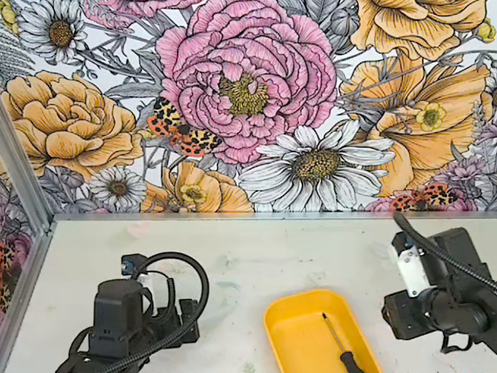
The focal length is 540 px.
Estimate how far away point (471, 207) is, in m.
1.275
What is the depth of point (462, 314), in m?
0.601
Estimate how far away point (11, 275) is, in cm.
115.8
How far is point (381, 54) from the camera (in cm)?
98.2
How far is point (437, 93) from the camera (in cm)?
103.9
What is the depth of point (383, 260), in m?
1.171
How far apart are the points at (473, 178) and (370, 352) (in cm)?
52.4
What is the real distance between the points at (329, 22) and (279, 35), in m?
0.090
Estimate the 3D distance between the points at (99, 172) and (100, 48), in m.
0.295
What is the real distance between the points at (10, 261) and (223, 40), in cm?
63.8
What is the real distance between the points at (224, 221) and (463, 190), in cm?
55.7
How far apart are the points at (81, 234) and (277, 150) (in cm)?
48.5
